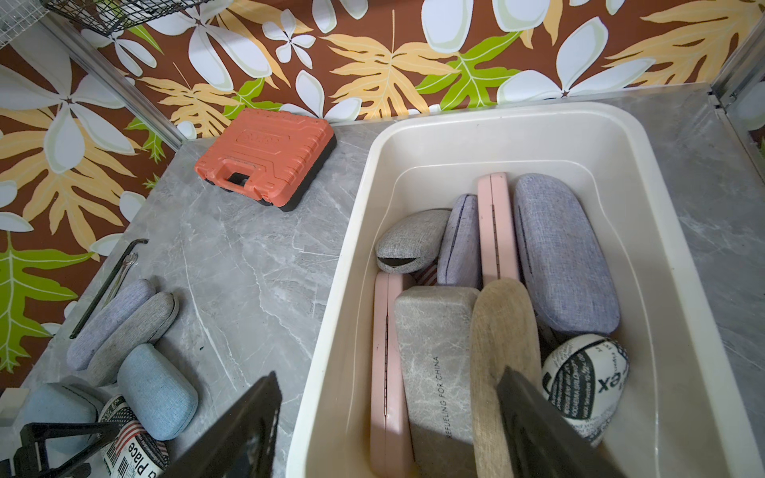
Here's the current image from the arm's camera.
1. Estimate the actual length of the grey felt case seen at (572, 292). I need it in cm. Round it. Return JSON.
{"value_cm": 15}
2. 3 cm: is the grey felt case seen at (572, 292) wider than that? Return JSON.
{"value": true}
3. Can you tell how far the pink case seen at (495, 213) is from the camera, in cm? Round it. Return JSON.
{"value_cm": 27}
